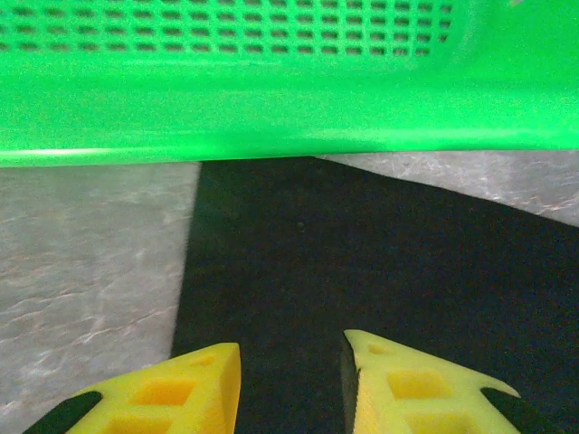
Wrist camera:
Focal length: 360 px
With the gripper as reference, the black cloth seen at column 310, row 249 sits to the right.
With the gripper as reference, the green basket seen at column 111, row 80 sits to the left.
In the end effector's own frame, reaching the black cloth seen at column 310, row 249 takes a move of 1 cm right, 2 cm down and 9 cm forward.
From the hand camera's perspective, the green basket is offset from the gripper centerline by 6 cm up.
